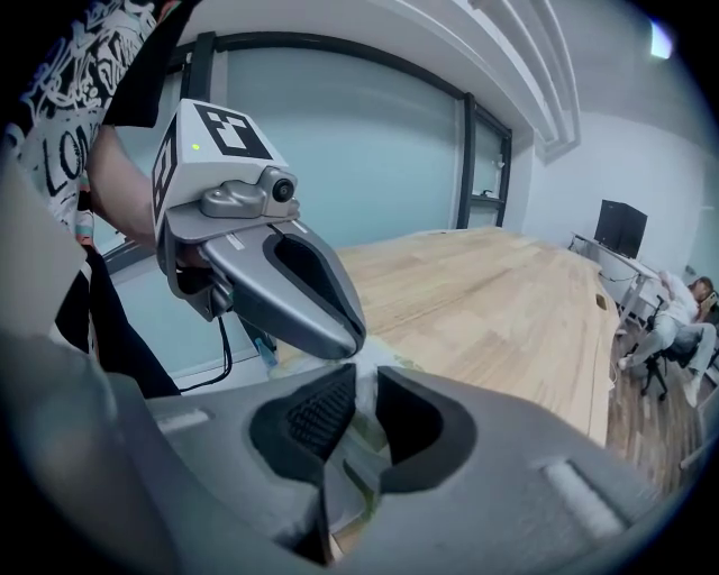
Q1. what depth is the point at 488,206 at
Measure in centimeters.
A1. Approximately 156.4 centimeters

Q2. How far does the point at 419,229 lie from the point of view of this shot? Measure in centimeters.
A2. Approximately 124.1 centimeters

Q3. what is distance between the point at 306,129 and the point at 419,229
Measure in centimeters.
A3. Approximately 99.0 centimeters

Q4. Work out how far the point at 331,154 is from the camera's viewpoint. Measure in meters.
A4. Approximately 0.745 meters

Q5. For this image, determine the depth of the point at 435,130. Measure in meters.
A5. Approximately 0.916 meters

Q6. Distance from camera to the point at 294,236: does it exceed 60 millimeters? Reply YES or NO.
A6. YES

